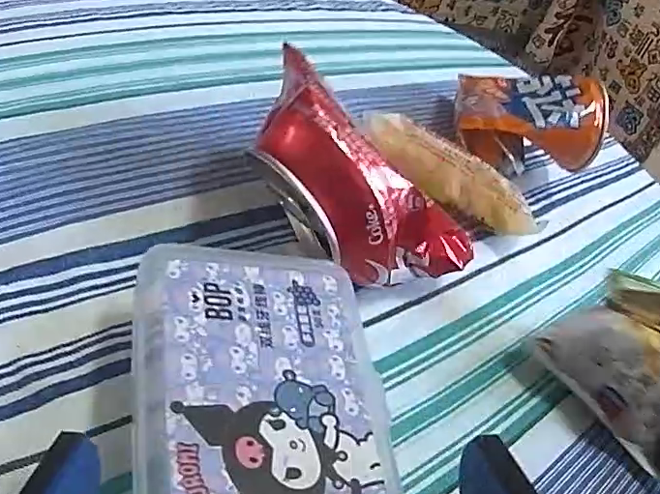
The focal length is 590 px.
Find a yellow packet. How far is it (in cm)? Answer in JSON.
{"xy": [458, 176], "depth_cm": 24.6}
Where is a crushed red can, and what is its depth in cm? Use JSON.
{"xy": [351, 200], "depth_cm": 17.7}
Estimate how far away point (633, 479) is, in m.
0.186
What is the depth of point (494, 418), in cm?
18.7
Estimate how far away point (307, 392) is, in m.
0.134
